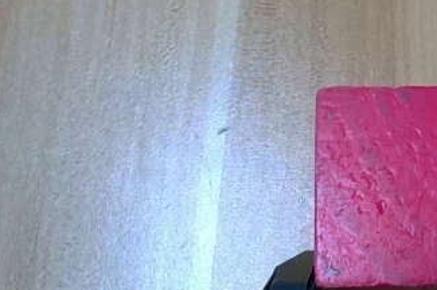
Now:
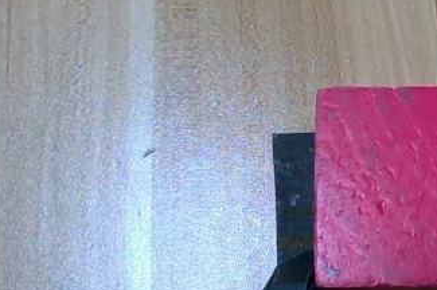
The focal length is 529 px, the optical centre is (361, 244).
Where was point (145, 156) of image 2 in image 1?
[220, 133]
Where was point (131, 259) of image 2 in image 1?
[199, 221]
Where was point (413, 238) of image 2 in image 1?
moved
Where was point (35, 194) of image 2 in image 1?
[123, 155]
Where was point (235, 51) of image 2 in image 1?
[306, 50]
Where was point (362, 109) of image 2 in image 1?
moved
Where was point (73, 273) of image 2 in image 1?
[150, 227]
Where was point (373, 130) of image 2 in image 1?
moved
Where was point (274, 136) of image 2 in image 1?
hidden
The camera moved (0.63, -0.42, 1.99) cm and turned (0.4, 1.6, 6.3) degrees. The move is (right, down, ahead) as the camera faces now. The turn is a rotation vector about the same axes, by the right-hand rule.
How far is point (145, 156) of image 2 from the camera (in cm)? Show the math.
In image 1: (220, 133)
Lens distortion: small
Without the rotation = (220, 133) rotated by (-0.4, -1.6, -6.3) degrees = (193, 153)
Shift in x = 193 − 145 = 48 px
Pixels from centre = 193 − 361 = -168 px
Depth = (focal length × move right − pixels from centre × move ahead) / shift = (529 × 0.63 − (-168) × 1.99) / 48 = (333.27 − (-334.32)) / 48 = 667.59 / 48 = 13.9 cm
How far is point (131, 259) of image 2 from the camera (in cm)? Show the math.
In image 1: (199, 221)
Lens distortion: small
Without the rotation = (199, 221) rotated by (-0.4, -1.6, -6.3) degrees = (181, 243)
Shift in x = 181 − 131 = 50 px
Pixels from centre = 181 − 361 = -180 px
Depth = (focal length × move right − pixels from centre × move ahead) / shift = (529 × 0.63 − (-180) × 1.99) / 50 = (333.27 − (-358.2)) / 50 = 691.47 / 50 = 13.8 cm
